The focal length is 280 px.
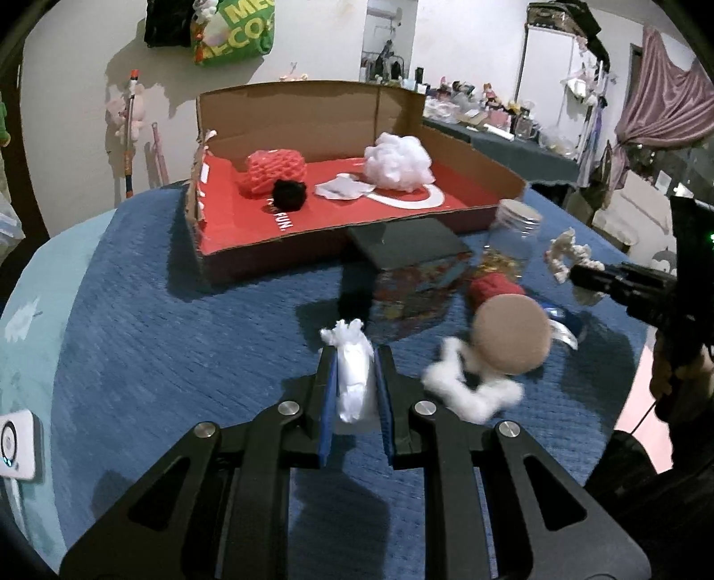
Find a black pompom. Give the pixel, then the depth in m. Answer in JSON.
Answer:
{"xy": [288, 194], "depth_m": 0.271}

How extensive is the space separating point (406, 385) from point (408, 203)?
0.28 meters

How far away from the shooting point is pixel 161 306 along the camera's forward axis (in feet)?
0.58

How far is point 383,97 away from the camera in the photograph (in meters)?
0.38

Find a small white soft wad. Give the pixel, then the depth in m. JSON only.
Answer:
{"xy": [353, 375], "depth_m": 0.113}

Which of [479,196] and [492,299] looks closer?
[492,299]

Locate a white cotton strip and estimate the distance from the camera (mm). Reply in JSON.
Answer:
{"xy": [468, 392], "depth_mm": 136}

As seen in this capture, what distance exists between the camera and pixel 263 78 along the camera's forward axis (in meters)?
0.90

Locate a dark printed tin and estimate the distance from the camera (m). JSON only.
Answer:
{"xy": [410, 272], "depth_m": 0.138}

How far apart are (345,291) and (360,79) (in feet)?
4.52

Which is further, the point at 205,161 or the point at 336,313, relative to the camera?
the point at 205,161

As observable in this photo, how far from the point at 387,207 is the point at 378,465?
0.27 m

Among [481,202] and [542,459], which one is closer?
[542,459]

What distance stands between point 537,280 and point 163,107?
1339 millimetres

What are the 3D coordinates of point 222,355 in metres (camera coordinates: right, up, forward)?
(-0.082, -0.044, 0.154)

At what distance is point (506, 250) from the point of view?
19.8 centimetres

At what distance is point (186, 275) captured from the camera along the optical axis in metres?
0.20

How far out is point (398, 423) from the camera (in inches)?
2.91

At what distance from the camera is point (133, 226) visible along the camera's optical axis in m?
0.26

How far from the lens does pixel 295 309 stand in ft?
0.62

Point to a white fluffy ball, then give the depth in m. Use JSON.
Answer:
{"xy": [397, 161], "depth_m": 0.317}

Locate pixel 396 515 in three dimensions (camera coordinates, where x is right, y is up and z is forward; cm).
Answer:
(2.0, -11.0, 9.6)

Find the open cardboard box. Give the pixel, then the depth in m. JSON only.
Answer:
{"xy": [473, 156], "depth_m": 0.336}
